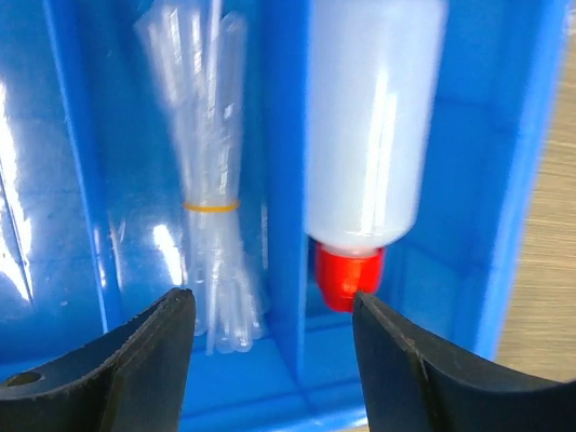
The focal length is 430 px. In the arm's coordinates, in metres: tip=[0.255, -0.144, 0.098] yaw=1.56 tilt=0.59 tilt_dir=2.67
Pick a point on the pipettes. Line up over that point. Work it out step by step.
Pipettes: pixel (211, 213)
Going straight down, the gripper lands at: (237, 245)
Gap right in the picture: about -0.012 m
Gap up in the picture: about 0.017 m
Picture right, in the arm's axes = (cos(yaw), sin(yaw)) = (cos(1.56), sin(1.56)) = (0.011, 1.000)
Picture up, in the arm's axes = (-sin(yaw), cos(yaw)) = (-1.000, 0.011)
Move = gap right * picture right + gap up * picture up = -0.012 * (0.011, 1.000) + 0.017 * (-1.000, 0.011) = (-0.017, -0.012) m
Goal = tip + move = (0.255, -0.144) + (-0.017, -0.012) = (0.238, -0.156) m
Length of the move = sqrt((-0.017)^2 + (-0.012)^2) = 0.021 m
Lined up before moving (within 0.02 m)? 0.021 >= 0.02, so no
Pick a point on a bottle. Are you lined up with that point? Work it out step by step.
Bottle: pixel (373, 126)
Going straight down, the gripper lands at: (237, 245)
Gap right in the picture: about 0.051 m
Gap up in the picture: about 0.056 m
Picture right, in the arm's axes = (cos(yaw), sin(yaw)) = (cos(1.56), sin(1.56)) = (0.011, 1.000)
Picture up, in the arm's axes = (-sin(yaw), cos(yaw)) = (-1.000, 0.011)
Move = gap right * picture right + gap up * picture up = 0.051 * (0.011, 1.000) + 0.056 * (-1.000, 0.011) = (-0.055, 0.052) m
Goal = tip + move = (0.255, -0.144) + (-0.055, 0.052) = (0.200, -0.092) m
Length of the move = sqrt((-0.055)^2 + 0.052^2) = 0.076 m
Lined up (within 0.02 m)? 0.076 >= 0.02, so no
